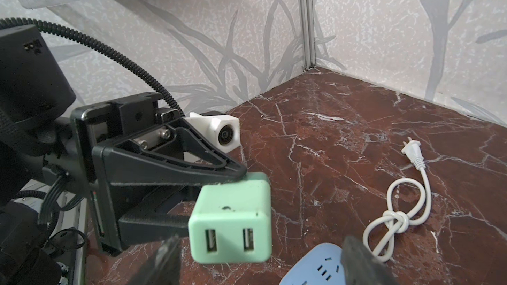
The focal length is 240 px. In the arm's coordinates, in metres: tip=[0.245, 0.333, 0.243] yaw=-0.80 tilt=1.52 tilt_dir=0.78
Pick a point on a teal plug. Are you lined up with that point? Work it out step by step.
Teal plug: pixel (230, 217)
Where the gripper would land, going straight down: below the image
Gap right in the image ≈ -0.013 m
Gap up in the image ≈ 0.018 m
Image right, in the arm's axes = (cos(yaw), sin(yaw)) = (cos(-0.80), sin(-0.80)) = (0.697, -0.717)
Image up, in the arm's axes = (-sin(yaw), cos(yaw)) = (0.717, 0.697)
Move = gap right · image right + gap up · image up = -0.013 · (0.697, -0.717) + 0.018 · (0.717, 0.697) = (0.004, 0.022) m
New position = tip + move = (0.245, 0.333) + (0.004, 0.022) = (0.249, 0.355) m
Distance to move = √(0.004² + 0.022²) = 0.022 m
Lined up (within 0.02 m)? 0.022 ≥ 0.02, so no
